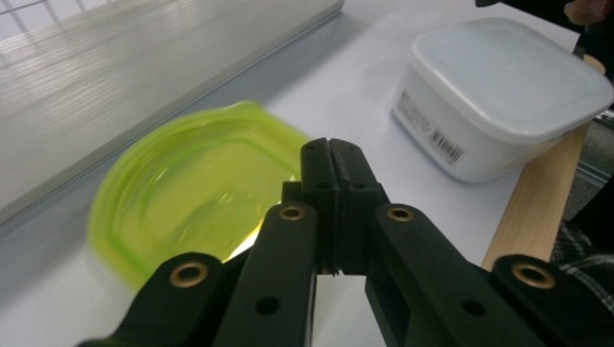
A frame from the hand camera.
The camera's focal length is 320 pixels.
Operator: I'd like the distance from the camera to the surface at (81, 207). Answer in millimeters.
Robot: 195 millimeters
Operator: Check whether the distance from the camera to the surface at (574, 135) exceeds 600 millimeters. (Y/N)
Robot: N
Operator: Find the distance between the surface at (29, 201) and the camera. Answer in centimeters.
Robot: 18 centimeters
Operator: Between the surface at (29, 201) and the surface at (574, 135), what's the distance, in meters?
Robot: 0.44 meters
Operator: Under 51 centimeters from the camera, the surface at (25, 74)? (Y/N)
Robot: Y
